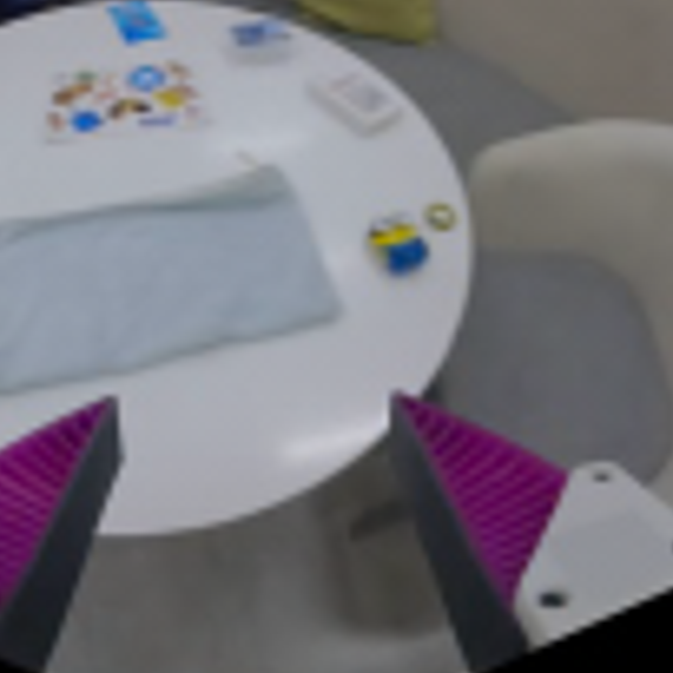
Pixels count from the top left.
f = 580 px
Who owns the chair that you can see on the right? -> I can't tell from the photo who owns the chair.
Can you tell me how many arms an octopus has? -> An octopus has eight arms.
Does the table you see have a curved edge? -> Yes, it does.
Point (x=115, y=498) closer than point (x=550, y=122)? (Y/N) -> Y.
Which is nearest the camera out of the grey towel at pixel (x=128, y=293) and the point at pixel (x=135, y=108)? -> The grey towel.
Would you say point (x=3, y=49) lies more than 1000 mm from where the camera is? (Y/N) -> N.
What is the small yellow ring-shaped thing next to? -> A small blue and yellow object.
